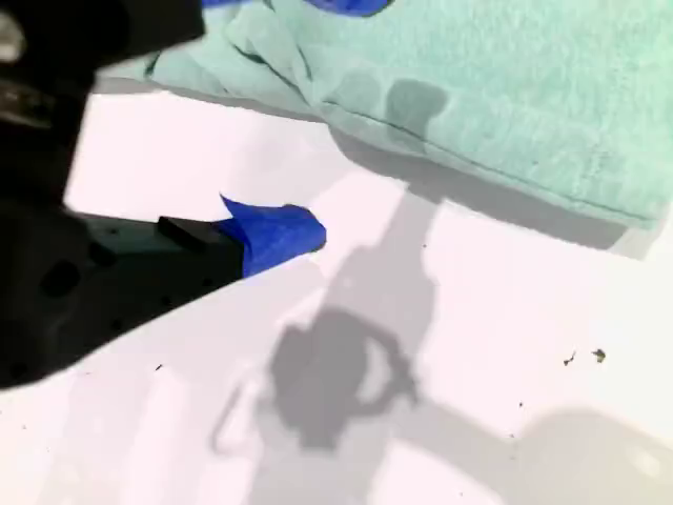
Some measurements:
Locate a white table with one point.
[473, 422]
